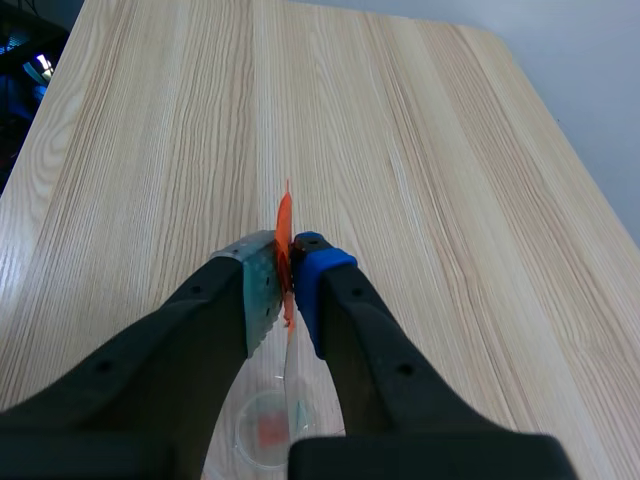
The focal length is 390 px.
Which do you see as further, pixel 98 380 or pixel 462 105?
pixel 462 105

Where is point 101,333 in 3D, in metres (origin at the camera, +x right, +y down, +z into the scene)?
(-0.153, 0.065, 0.264)

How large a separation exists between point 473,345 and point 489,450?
29.2 cm

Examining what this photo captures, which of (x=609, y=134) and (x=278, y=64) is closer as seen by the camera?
(x=278, y=64)

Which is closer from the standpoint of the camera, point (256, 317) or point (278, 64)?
point (256, 317)

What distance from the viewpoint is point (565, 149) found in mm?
482

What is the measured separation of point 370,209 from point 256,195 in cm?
10.6

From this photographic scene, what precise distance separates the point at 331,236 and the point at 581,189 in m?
0.309

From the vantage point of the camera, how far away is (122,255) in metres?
0.299

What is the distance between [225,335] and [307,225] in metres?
0.259

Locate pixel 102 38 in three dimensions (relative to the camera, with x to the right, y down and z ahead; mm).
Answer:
(-254, -227, 440)

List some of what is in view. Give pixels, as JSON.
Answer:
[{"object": "beaker", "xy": [268, 433]}]

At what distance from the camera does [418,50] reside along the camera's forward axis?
1.799ft

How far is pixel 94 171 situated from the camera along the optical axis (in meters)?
0.337

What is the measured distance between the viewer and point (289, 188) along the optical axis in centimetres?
36.6

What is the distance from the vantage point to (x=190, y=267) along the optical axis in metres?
0.303

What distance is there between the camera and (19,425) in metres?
0.050

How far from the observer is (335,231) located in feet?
1.143
